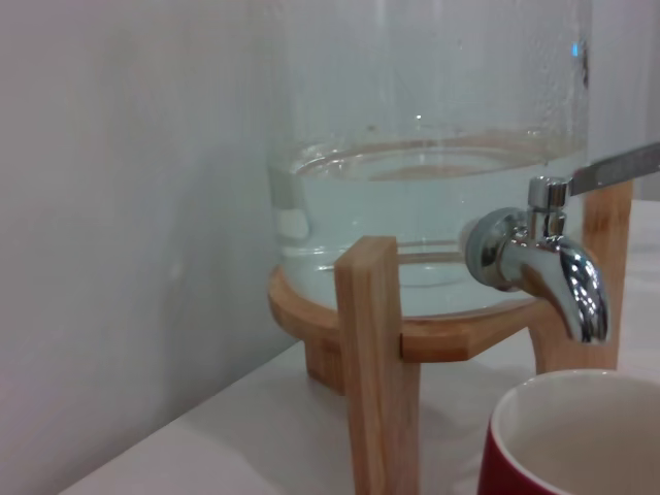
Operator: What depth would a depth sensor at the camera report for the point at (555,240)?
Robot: 22.4 cm
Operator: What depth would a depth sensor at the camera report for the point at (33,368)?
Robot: 32.6 cm
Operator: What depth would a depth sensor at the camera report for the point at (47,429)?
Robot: 33.8 cm
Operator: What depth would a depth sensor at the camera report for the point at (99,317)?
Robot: 35.0 cm
